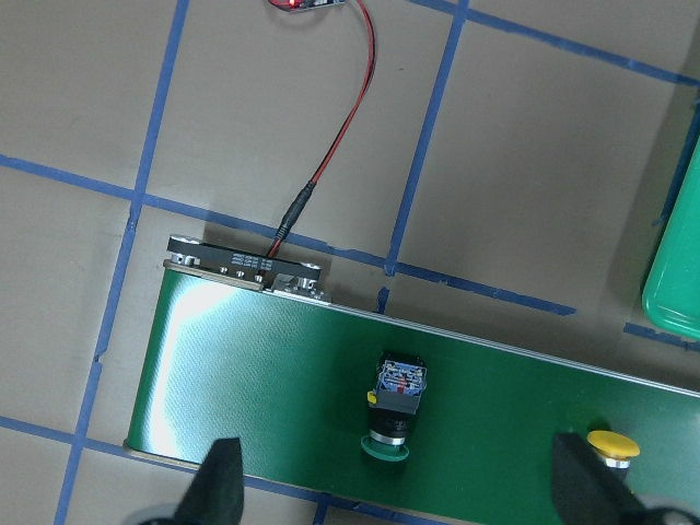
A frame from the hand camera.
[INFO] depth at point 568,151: 47 cm
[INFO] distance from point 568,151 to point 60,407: 53 cm
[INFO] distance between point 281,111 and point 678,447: 45 cm
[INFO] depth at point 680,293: 49 cm
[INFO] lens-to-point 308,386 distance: 41 cm
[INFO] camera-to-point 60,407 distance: 48 cm
